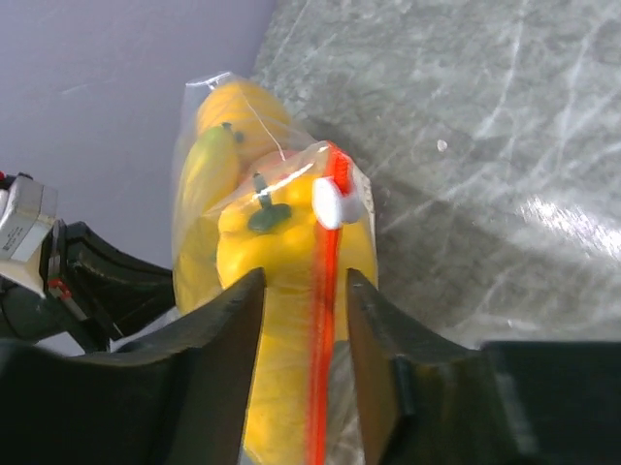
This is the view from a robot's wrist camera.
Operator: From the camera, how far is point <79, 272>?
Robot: ~28.2 centimeters
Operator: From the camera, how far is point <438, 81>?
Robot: ~23.8 centimeters
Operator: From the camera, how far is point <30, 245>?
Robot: ~24.2 centimeters
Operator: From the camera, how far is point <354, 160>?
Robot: ~28.7 centimeters
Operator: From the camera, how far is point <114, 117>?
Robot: ~45.4 centimeters
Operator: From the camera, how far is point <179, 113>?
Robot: ~48.6 centimeters
